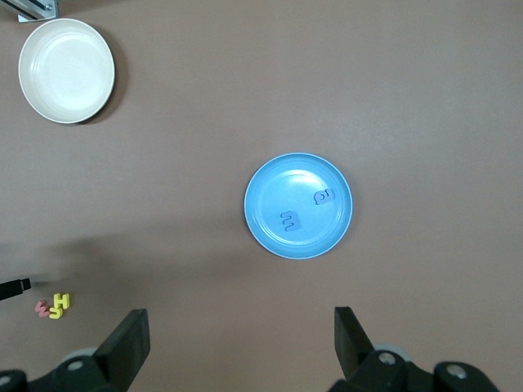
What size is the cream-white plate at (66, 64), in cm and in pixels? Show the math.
Actual size ~ 19.8 cm
Opposite edges: (66, 19), (66, 122)
Size in the image = 122 - 19 = 103 px
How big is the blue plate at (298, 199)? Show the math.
Actual size ~ 19.6 cm
Opposite edges: (244, 205), (351, 205)
Size in the image = 351 - 244 = 107 px
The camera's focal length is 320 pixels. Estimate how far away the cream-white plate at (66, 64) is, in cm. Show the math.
Distance from the camera = focal length * actual size / size in the image = 320 * 19.8 / 103 = 61.5 cm
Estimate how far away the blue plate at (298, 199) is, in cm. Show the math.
Distance from the camera = focal length * actual size / size in the image = 320 * 19.6 / 107 = 58.6 cm
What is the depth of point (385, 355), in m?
0.105
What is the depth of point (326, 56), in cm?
57.7
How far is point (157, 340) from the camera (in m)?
0.658
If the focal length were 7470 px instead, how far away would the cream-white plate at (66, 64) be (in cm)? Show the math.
Distance from the camera = focal length * actual size / size in the image = 7470 * 19.8 / 103 = 1436.0 cm
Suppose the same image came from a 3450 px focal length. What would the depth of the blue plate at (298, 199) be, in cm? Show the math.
Distance from the camera = focal length * actual size / size in the image = 3450 * 19.6 / 107 = 632.0 cm
